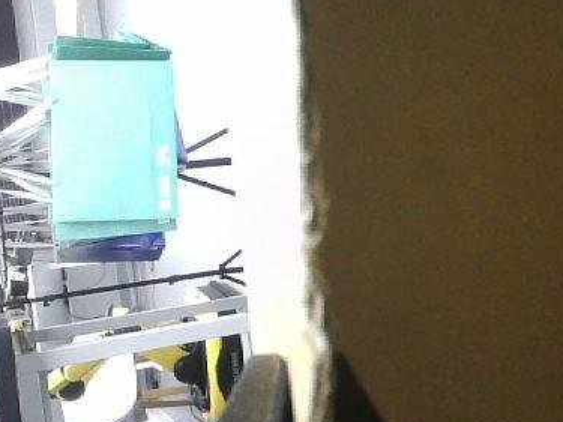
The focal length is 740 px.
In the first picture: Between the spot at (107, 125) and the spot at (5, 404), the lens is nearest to the spot at (5, 404).
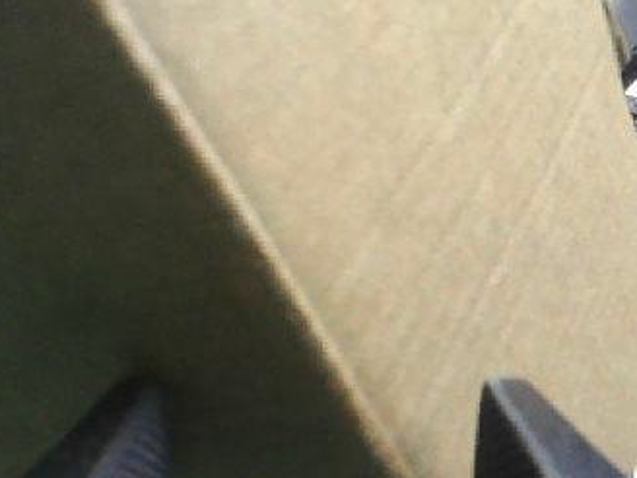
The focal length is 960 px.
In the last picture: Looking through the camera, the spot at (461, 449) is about 0.14 metres away.
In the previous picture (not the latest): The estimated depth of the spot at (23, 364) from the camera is 2.18 metres.
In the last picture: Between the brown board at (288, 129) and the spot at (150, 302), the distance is 0.03 metres.
